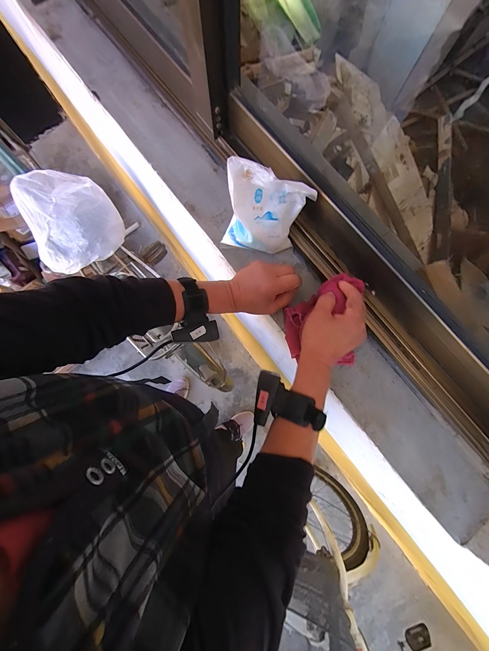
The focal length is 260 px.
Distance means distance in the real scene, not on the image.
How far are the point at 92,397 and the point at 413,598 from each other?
5.648ft

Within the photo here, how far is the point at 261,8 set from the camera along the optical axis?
93.0 cm

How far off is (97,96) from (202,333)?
51.4 centimetres

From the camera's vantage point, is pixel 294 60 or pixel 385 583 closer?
pixel 294 60

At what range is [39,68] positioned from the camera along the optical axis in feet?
4.427

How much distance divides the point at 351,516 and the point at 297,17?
1770 millimetres

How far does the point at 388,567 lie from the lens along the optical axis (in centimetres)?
116.5

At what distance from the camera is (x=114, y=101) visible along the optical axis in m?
0.508

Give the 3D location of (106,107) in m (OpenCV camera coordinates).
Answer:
(-0.266, -0.420, 0.509)

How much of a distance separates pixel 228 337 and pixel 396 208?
88.5cm

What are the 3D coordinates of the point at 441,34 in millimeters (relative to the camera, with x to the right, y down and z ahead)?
(969, -1435, 1299)

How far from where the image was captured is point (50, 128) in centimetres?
162.0

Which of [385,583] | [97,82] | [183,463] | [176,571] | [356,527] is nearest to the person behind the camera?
[176,571]

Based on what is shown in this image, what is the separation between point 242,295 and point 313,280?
0.456ft

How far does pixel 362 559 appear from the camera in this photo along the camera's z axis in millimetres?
840

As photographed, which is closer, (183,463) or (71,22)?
(183,463)

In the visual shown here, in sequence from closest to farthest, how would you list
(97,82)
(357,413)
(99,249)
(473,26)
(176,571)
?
(176,571) → (357,413) → (97,82) → (99,249) → (473,26)

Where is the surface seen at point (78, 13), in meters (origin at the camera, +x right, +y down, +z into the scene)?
(-0.338, -0.639, 0.540)

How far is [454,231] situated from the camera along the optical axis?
105.9 centimetres

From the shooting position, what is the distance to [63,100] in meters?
1.449

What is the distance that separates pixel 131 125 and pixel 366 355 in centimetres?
58.9

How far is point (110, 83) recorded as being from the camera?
0.512m

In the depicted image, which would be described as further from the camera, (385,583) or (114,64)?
(385,583)
